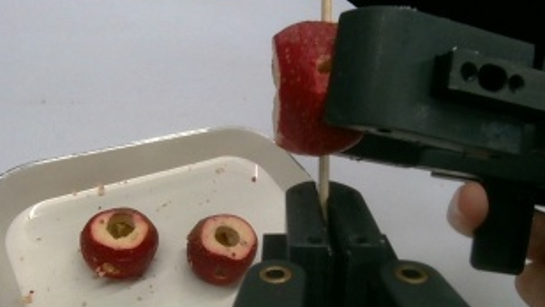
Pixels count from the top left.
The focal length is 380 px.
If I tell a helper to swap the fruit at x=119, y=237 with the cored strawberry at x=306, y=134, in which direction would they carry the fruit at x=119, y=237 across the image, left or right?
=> right
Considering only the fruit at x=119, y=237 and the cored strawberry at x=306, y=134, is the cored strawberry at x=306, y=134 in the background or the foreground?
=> the foreground
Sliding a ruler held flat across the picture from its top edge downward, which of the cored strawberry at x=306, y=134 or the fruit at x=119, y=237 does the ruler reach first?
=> the cored strawberry
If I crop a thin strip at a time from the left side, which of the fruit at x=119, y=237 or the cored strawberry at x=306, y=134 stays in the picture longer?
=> the cored strawberry
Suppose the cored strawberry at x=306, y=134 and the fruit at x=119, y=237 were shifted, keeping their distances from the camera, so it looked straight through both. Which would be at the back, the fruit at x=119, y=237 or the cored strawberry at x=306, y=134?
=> the fruit
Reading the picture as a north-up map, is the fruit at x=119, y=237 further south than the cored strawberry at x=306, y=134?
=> yes
